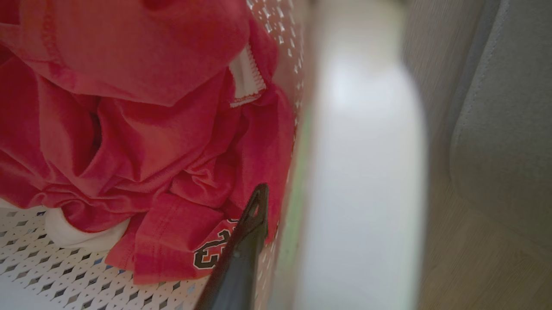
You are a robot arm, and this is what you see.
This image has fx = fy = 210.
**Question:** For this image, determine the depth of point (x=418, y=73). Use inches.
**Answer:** Somewhere near 12.6 in.

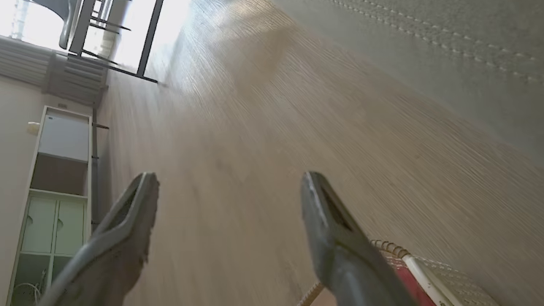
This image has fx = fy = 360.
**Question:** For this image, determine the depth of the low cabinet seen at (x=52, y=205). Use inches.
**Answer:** Somewhere near 74.1 in.

